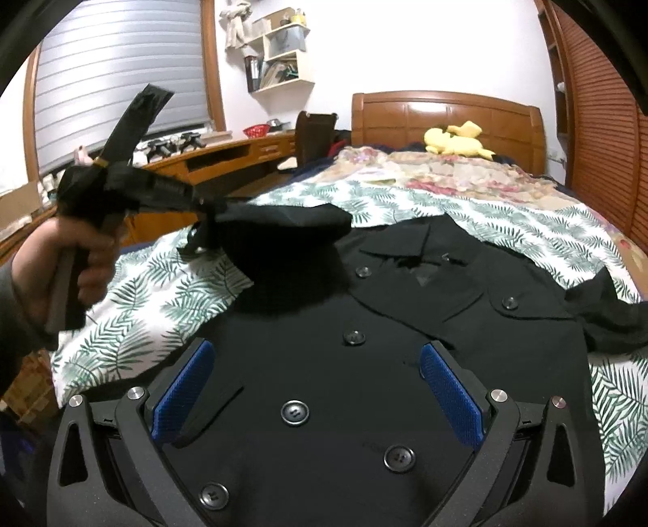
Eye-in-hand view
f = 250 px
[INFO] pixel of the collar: 405,243
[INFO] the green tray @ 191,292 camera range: not in the image
